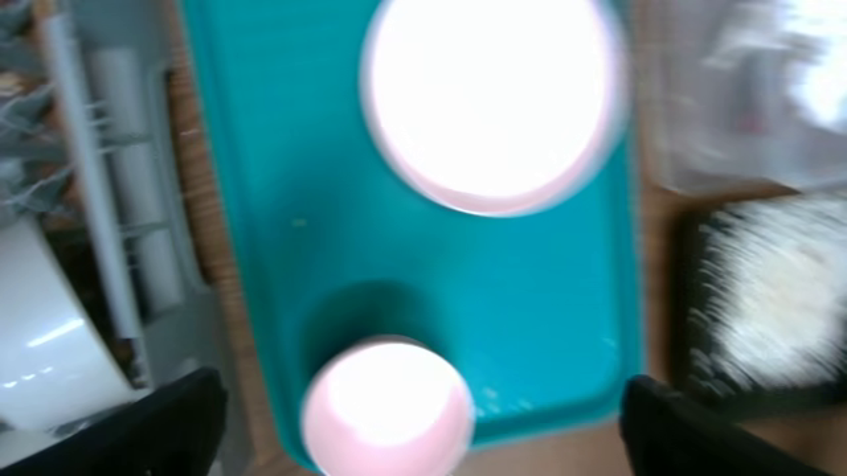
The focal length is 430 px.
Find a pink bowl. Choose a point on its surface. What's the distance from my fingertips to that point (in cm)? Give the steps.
Where the fingertips would meet: at (420, 390), depth ≈ 9.5 cm
Pink bowl: at (387, 421), depth ≈ 32.8 cm
Forward = object depth - fingertip depth = 32.8 - 9.5 = 23.3 cm
Right of the fingertips ≈ -2.8 cm
Down from the fingertips ≈ 10.6 cm
Straight-line distance = √(forward² + right² + down²) = √(23.3² + (-2.8)² + 10.6²) = 25.8 cm
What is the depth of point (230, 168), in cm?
30.6
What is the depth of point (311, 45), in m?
0.302
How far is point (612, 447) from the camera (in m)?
0.388
